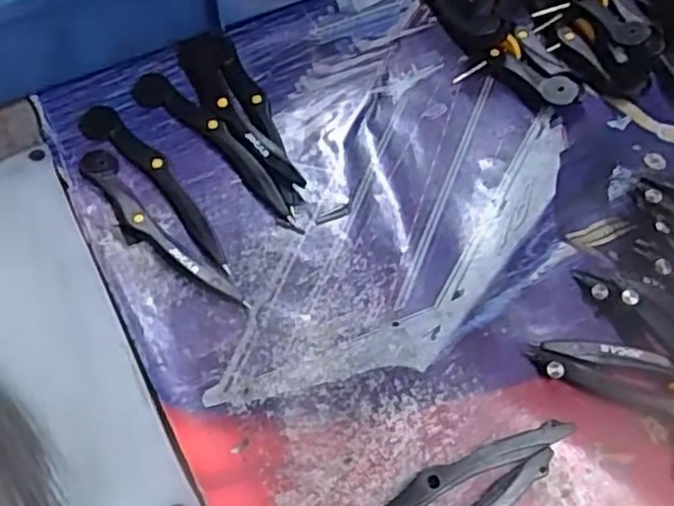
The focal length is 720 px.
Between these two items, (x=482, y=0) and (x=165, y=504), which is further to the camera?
(x=482, y=0)

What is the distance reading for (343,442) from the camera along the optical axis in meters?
0.30

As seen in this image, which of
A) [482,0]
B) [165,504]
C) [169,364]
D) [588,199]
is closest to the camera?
[165,504]

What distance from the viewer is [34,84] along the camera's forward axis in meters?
0.37

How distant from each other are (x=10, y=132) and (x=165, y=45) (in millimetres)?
92

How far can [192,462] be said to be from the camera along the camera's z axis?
0.966 feet

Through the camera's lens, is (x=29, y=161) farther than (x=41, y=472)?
Yes

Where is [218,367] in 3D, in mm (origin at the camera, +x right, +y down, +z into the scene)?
(-52, 50, 316)

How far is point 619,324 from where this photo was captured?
1.066ft

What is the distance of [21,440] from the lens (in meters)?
0.29

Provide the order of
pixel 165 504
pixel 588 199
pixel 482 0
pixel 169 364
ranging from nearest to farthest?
pixel 165 504
pixel 169 364
pixel 588 199
pixel 482 0

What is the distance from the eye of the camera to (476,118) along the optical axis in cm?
37.7

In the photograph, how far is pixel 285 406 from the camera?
0.31 metres

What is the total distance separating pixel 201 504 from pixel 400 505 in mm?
79

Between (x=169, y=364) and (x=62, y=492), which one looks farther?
(x=169, y=364)

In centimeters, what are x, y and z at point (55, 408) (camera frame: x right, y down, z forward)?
(-11.9, 6.6, 30.3)

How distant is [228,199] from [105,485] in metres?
0.14

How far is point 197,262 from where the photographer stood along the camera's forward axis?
0.33m

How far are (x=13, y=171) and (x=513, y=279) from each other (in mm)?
248

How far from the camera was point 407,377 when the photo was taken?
313 mm

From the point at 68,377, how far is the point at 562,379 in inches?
8.39

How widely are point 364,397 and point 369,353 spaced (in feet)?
0.07

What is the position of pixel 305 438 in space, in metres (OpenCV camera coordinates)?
(-0.013, 0.078, 0.302)
